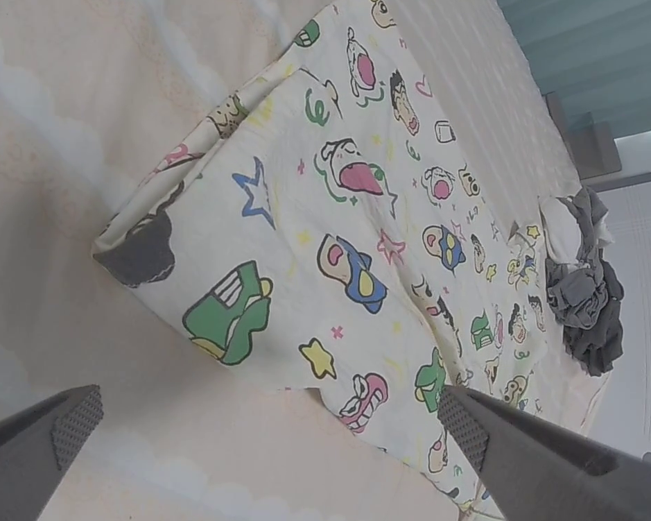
Q: Need depth of the point at (427, 129) from the camera. Roughly is fine.
A: 33 cm.
Q: In this photo, does the point at (215, 71) lie less than 40 cm from the point the shot was taken from?
A: Yes.
Q: Give me the range from the camera to the point at (300, 0). Roughly is fine.
A: 21 cm.
